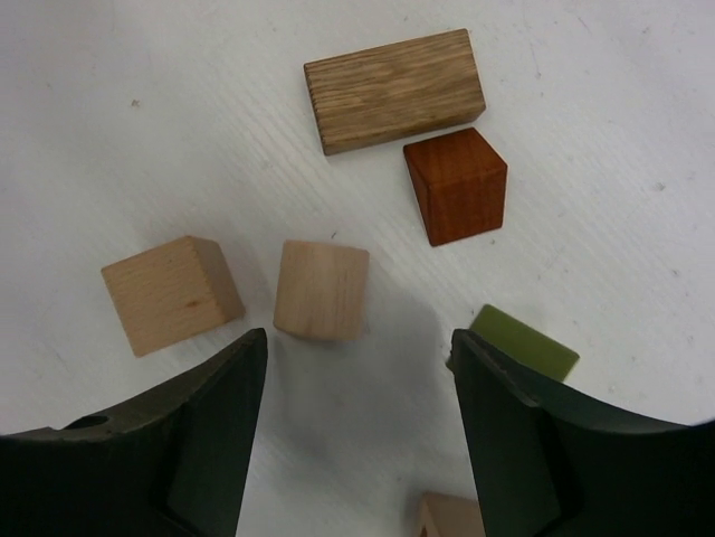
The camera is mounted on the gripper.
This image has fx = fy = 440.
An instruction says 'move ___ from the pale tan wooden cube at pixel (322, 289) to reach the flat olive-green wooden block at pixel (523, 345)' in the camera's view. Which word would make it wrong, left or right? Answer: Left
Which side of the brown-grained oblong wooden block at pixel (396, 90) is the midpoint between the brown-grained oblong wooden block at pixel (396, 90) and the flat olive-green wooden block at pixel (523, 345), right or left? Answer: Right
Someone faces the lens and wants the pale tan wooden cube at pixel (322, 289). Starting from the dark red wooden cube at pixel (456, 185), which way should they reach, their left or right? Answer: Right
